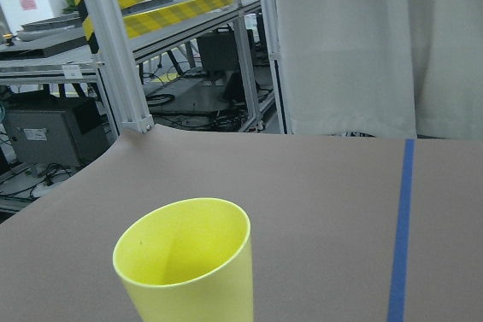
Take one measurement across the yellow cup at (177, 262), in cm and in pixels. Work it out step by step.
Actual size ≈ 7.6 cm
Endpoints: (113, 262), (251, 262)
Size in the image = 251 − 113 = 138 px
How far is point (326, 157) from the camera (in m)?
0.49
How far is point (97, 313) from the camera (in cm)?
31.1
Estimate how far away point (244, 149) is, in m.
0.54
